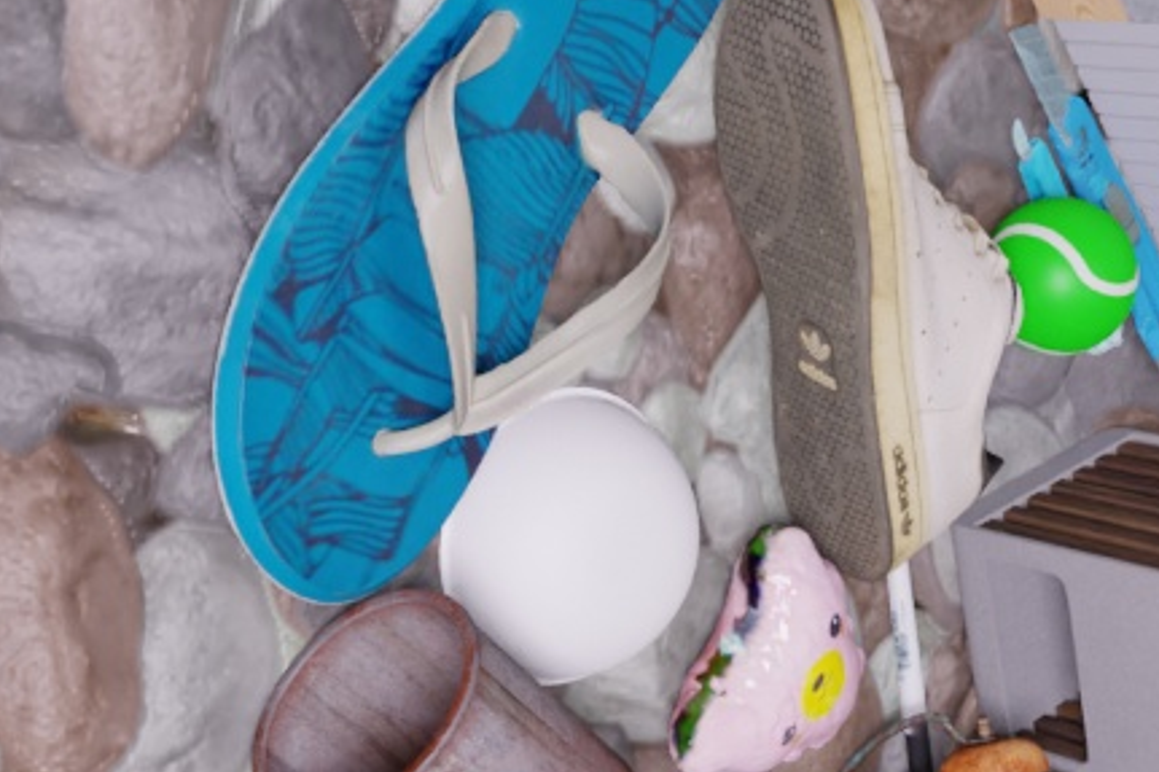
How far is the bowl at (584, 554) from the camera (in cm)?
88.7
